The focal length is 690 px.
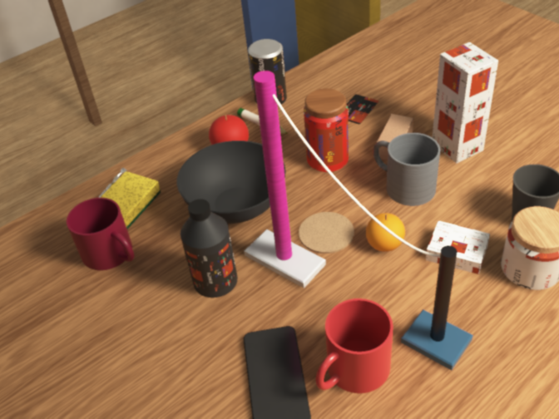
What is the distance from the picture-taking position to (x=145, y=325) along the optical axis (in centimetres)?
101.4

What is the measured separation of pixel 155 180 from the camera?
47.27 inches

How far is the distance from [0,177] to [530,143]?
78.30 inches

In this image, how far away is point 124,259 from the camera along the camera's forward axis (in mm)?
1083

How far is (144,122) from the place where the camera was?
2.738 meters

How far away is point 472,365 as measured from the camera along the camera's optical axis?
0.919 metres

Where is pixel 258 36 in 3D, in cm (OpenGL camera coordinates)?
(-7.2, 58.6, -233.3)

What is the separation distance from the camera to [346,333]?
3.104 feet

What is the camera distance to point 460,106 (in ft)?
3.716

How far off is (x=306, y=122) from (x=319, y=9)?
1.367 metres

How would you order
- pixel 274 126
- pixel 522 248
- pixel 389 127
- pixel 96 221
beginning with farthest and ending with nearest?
pixel 389 127, pixel 96 221, pixel 522 248, pixel 274 126

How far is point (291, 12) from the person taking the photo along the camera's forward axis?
237.7 centimetres

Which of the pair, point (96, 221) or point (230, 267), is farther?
point (96, 221)

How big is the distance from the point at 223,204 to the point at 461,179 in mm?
414

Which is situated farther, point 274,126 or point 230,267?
point 230,267

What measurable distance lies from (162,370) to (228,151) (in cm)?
41.6

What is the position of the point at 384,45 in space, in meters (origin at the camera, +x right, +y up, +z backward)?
(0.233, 0.364, -1.508)
